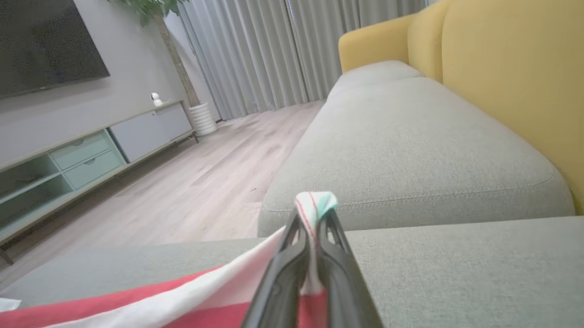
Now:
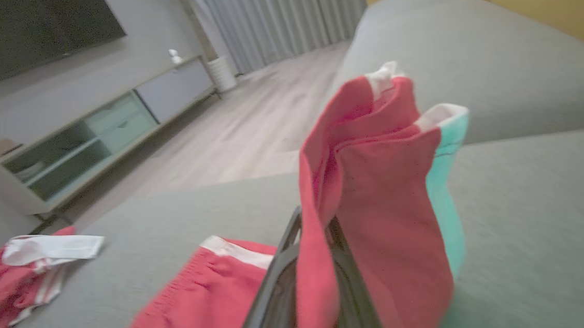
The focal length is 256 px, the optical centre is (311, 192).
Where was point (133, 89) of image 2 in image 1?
[107, 128]
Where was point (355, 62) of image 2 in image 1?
[317, 129]
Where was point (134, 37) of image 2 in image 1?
[116, 78]
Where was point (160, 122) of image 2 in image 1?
[130, 162]
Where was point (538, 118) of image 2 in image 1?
[464, 202]
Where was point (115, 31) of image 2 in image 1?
[98, 71]
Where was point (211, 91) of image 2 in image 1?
[189, 134]
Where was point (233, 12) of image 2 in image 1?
[220, 65]
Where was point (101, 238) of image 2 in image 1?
[19, 302]
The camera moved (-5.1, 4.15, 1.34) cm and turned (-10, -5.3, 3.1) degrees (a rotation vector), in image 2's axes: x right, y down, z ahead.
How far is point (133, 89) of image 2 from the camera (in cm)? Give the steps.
In image 1: (107, 128)
Lens distortion: small
With the camera's turn undone = (107, 128) rotated by (10, 5.3, -3.1) degrees = (129, 95)
Parallax in y = 95 − 89 = 6 px, too small to triangulate
Depth ≈ 196.0 cm
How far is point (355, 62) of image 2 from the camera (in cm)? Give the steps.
In image 1: (317, 129)
Lens distortion: small
With the camera's turn undone = (317, 129) rotated by (10, 5.3, -3.1) degrees = (337, 77)
Parallax in x = 337 − 355 = -18 px
Pixels from centre = 337 − 311 = 26 px
Depth = (focal length × move right − pixels from centre × move ahead) ÷ parallax = (256 × (-5.1) − 26 × 1.34) ÷ (-18) = (-1305.6 − 34.84) ÷ (-18) = -1340.44 ÷ (-18) = 74.5 cm
